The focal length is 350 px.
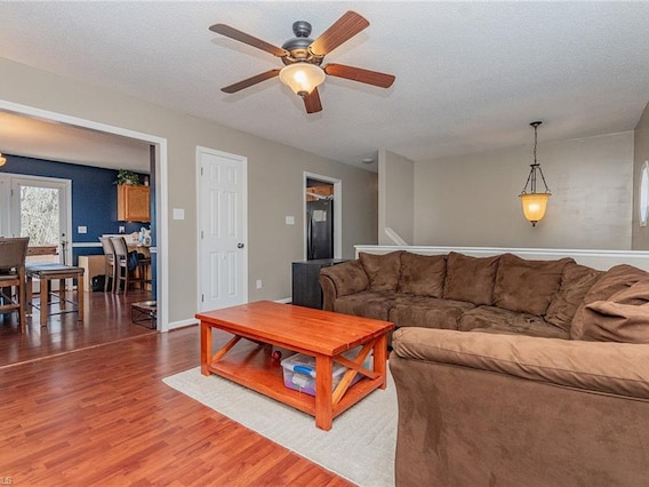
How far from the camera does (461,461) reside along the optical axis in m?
1.08

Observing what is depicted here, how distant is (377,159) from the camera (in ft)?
20.3

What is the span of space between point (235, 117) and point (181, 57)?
135 centimetres

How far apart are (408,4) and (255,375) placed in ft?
8.30

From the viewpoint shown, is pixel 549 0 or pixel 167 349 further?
pixel 167 349

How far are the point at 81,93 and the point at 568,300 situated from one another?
4407 millimetres

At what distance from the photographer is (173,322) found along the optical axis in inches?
153

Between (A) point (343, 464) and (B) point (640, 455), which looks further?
(A) point (343, 464)

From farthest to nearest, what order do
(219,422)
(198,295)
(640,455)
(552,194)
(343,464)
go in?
(552,194) > (198,295) > (219,422) > (343,464) > (640,455)

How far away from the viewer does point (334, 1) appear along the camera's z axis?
204 centimetres

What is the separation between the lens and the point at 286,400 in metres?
2.06

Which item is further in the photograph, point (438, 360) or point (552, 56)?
point (552, 56)

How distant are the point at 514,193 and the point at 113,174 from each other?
759 centimetres

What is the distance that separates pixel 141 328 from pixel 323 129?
3.20 m

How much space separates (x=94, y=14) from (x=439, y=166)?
5.15 metres

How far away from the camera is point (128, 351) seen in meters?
3.14

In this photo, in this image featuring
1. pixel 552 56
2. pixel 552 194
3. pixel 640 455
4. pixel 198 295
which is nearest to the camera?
pixel 640 455

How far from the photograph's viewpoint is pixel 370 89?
3247 mm

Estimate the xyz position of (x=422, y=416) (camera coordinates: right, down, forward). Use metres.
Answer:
(0.32, 0.58, 1.16)

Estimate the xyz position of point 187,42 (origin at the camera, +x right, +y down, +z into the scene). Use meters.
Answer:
(-0.97, -1.42, 2.49)

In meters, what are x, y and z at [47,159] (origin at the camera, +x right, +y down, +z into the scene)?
(-5.00, -1.52, 6.37)

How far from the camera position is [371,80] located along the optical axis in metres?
2.28

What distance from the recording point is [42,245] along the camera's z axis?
6471mm
